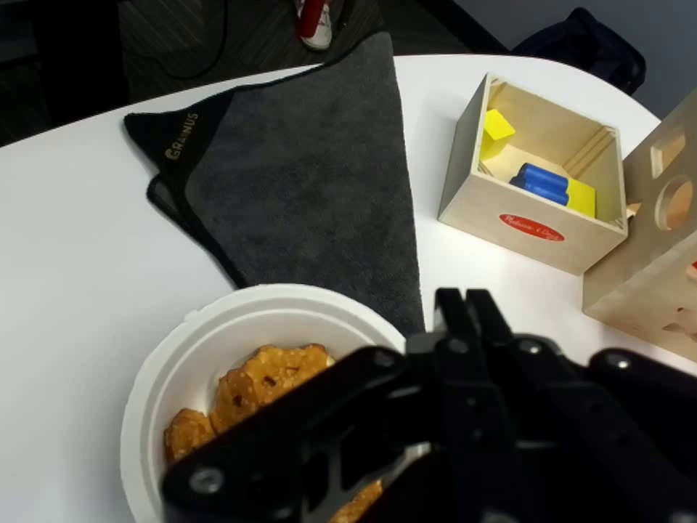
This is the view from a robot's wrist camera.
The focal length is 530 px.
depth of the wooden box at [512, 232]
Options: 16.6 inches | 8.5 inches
16.6 inches

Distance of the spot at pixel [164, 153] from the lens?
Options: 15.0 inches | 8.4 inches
15.0 inches

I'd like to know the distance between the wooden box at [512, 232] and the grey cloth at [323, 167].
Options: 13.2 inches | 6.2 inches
6.2 inches

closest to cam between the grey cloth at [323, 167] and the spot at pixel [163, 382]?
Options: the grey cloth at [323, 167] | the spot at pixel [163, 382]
the spot at pixel [163, 382]

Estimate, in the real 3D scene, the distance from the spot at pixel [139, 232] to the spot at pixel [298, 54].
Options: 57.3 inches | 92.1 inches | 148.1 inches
57.3 inches

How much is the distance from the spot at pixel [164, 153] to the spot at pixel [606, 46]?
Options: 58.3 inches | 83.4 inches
58.3 inches

